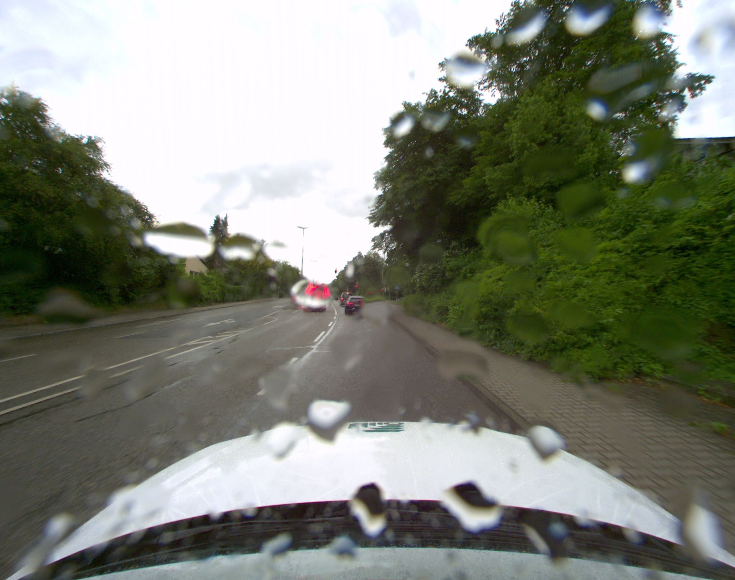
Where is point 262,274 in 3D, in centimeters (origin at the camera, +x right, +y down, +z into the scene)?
(-1970, -291, 6408)

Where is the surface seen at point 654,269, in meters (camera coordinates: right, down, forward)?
(5.95, -0.41, 6.98)

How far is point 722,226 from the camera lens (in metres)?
6.63

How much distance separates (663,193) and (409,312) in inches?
761

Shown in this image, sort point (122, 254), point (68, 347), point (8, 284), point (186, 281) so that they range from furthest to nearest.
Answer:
point (186, 281) > point (122, 254) > point (8, 284) > point (68, 347)

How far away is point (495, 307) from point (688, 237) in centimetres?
401

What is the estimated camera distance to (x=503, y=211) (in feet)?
39.3

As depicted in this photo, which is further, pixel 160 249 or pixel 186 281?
pixel 186 281

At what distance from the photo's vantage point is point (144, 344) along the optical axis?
10.7 m

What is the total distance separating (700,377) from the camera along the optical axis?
5.01 meters

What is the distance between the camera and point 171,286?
27.5 metres

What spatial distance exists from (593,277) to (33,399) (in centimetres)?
1042

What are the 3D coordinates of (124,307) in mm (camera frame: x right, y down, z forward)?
(-15566, 1104, 21989)

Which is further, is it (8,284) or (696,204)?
(8,284)

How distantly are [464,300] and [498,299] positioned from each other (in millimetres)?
3691

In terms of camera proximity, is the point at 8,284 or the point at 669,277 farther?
the point at 8,284

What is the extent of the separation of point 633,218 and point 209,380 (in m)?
9.92

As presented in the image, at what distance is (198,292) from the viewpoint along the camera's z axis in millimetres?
33303

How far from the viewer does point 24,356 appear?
8852 millimetres

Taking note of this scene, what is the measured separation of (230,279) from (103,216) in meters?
42.7

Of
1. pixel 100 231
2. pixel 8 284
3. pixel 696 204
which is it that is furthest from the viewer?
pixel 100 231

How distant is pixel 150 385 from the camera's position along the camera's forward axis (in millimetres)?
5946

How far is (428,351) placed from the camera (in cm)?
905
